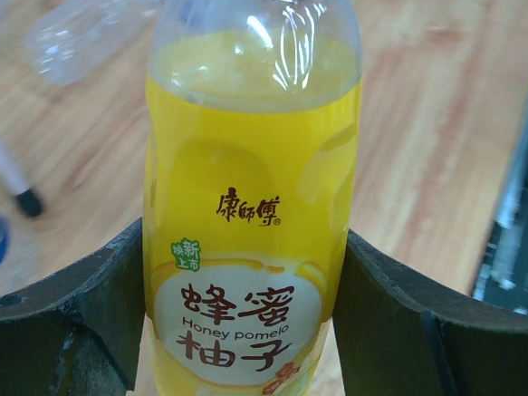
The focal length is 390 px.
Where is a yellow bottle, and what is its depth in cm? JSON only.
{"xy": [254, 90], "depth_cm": 8.0}
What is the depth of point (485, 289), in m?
0.34
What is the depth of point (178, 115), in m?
0.09
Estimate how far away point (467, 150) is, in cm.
40.0
